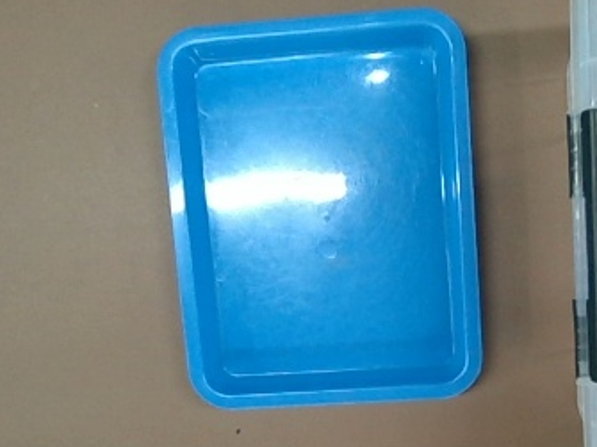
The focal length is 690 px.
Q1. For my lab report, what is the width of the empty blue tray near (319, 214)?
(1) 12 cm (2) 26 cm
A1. (2)

